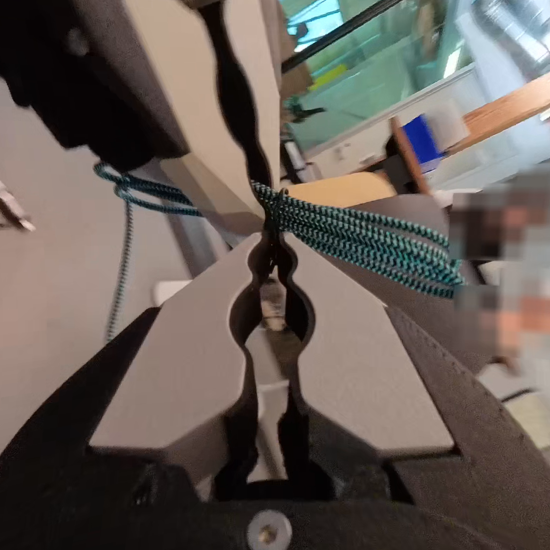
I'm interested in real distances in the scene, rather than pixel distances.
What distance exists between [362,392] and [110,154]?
113mm

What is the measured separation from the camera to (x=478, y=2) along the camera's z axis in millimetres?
3196

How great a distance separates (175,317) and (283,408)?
63.7cm

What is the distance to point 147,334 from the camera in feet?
0.28

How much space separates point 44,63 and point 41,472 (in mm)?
108

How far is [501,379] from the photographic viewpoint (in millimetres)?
3293

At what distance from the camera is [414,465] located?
0.204 feet

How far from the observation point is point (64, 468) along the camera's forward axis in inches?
2.38

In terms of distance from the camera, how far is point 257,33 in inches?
5.40

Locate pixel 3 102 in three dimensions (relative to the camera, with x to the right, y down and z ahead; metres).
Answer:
(-0.280, -0.177, 0.388)

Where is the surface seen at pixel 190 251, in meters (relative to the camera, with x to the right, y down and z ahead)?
(-0.139, -0.038, 0.618)

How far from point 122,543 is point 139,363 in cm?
3.5

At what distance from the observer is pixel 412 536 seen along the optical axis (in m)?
0.05

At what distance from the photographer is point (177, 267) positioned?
0.56 m

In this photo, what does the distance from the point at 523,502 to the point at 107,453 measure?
65 mm

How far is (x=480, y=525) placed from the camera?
2.15 inches

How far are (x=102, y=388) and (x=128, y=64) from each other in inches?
3.12

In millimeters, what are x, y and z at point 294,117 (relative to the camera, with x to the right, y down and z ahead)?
(241, -1964, 4717)
